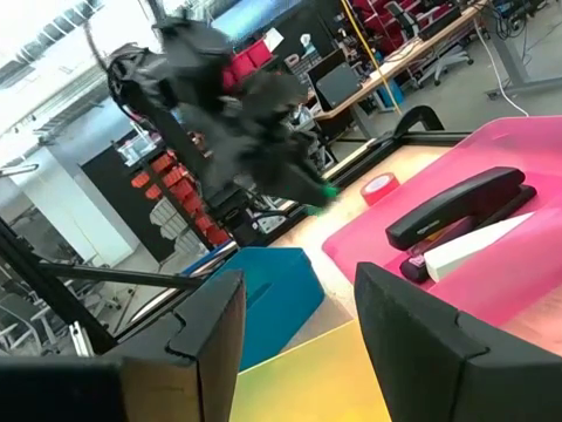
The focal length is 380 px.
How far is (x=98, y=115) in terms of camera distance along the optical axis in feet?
14.101

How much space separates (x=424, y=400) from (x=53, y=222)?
500.5 cm

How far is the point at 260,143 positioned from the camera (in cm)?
36.0

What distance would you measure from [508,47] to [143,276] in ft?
11.209

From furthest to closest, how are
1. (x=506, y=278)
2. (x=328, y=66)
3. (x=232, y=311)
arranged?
1. (x=328, y=66)
2. (x=506, y=278)
3. (x=232, y=311)

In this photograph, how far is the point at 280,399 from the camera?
0.311 meters

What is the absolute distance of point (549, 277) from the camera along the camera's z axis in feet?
0.954

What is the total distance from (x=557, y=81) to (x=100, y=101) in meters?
4.318

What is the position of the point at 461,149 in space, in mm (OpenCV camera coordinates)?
(210, -72, 452)

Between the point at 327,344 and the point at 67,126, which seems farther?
the point at 67,126

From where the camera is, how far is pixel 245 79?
1.280 ft

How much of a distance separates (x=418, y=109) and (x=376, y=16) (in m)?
3.360

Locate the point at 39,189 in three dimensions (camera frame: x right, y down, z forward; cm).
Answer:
(-279.9, -25.1, 423.4)

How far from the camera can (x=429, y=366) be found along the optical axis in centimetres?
6.9

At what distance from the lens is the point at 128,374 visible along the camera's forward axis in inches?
1.35

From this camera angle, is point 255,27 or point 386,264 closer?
point 386,264

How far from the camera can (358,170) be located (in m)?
0.768

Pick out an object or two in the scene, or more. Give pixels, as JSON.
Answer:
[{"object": "red roll", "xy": [381, 189]}]
